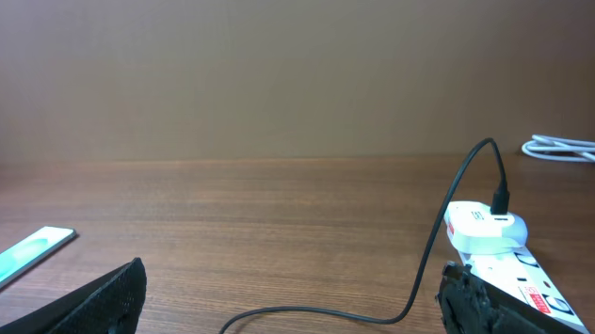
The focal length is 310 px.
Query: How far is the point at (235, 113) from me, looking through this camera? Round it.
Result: Approx. 24in
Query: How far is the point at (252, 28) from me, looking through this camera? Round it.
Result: Approx. 21in
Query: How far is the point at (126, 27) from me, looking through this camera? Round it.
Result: Approx. 22in
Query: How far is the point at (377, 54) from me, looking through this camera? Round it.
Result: Approx. 21in
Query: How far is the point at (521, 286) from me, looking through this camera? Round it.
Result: Approx. 11in
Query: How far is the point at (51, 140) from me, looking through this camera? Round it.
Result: Approx. 28in
